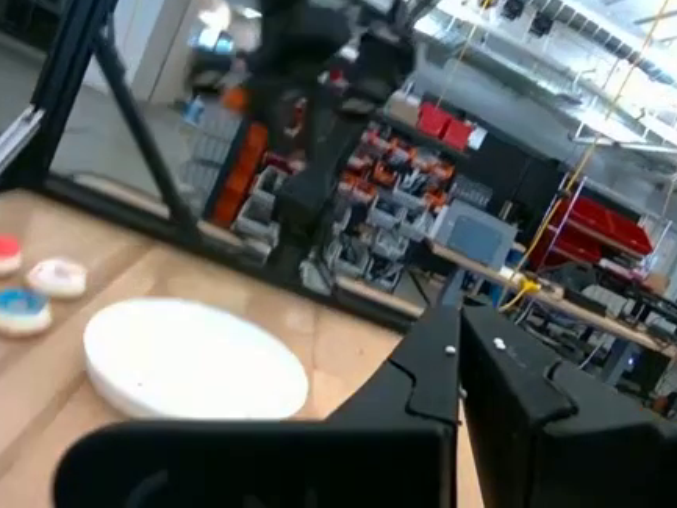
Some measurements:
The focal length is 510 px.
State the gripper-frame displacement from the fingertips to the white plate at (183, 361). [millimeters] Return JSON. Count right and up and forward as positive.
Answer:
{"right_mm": -206, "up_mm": -208, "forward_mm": 274}
